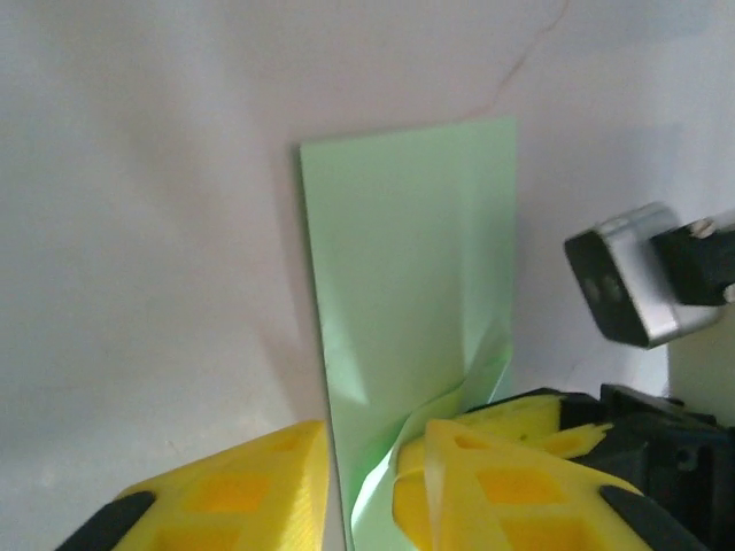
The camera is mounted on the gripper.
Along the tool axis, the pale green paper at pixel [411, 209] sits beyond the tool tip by 3 in.
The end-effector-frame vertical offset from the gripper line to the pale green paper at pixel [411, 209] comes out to 1 in up.
